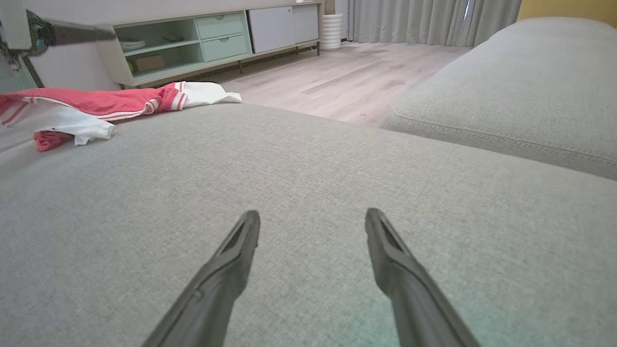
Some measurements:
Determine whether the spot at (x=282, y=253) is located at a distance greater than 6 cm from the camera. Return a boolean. True
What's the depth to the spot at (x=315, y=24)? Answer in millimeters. Roughly 2799 mm from the viewpoint.
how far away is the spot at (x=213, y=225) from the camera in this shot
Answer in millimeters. 176 mm from the camera.
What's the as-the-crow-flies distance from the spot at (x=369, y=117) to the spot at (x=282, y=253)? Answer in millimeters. They're about 1329 mm apart.
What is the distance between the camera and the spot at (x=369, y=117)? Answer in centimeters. About 139.1 cm.
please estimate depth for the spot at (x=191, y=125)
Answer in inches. Its depth is about 14.0 in.
